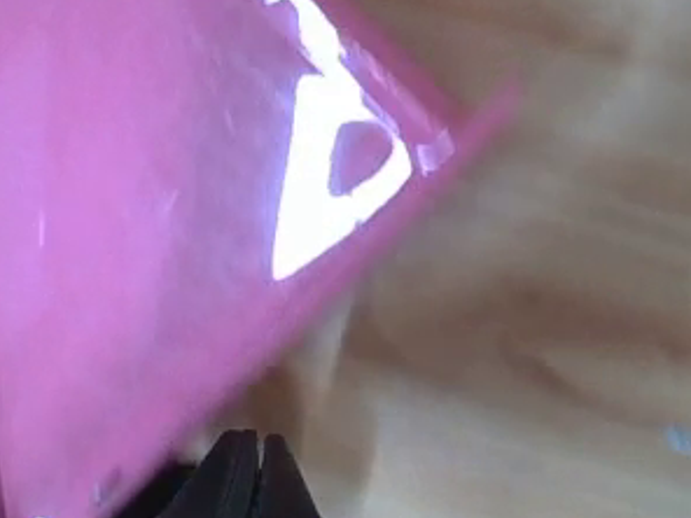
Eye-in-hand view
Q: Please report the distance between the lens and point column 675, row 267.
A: 5.5 inches
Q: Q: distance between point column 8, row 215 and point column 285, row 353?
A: 2.1 inches
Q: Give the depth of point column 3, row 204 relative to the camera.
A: 6.7 inches
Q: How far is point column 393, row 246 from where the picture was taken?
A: 6.0 inches
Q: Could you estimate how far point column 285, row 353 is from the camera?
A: 6.6 inches
